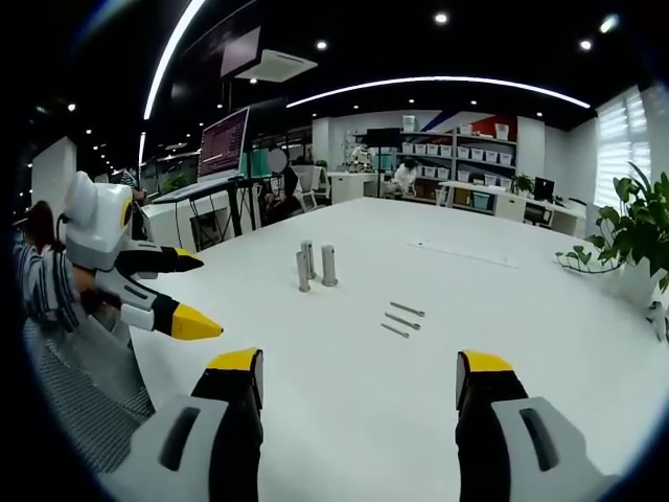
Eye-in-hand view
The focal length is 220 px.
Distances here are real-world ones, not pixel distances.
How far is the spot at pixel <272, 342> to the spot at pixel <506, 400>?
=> 236 millimeters
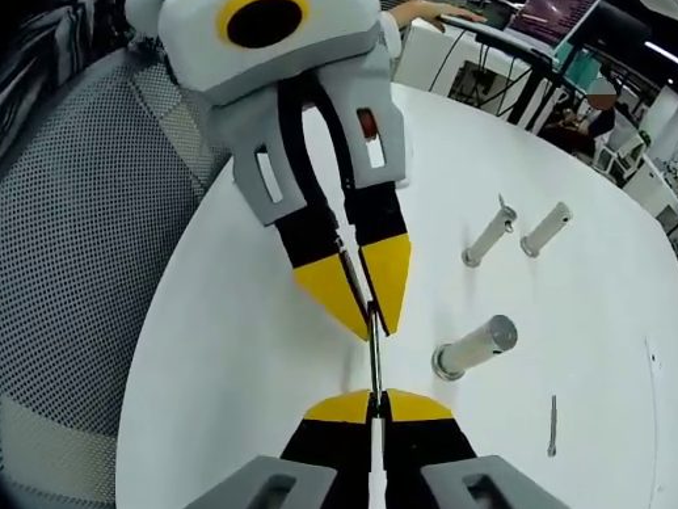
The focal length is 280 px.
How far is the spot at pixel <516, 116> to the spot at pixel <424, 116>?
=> 495 millimeters
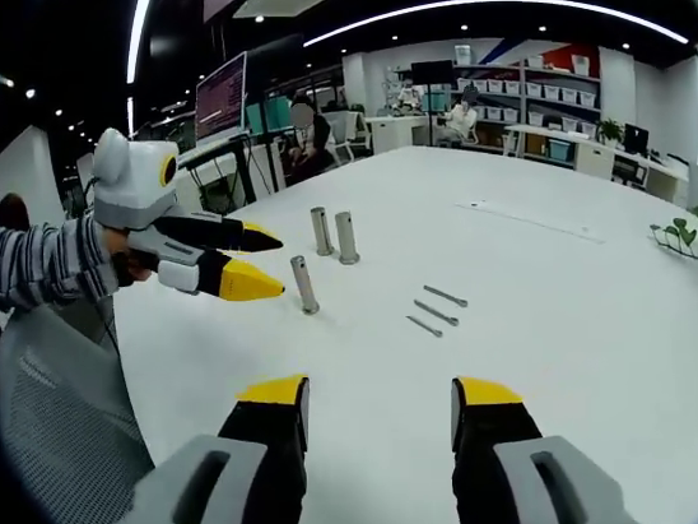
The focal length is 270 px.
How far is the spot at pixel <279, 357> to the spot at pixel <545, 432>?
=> 226 millimeters
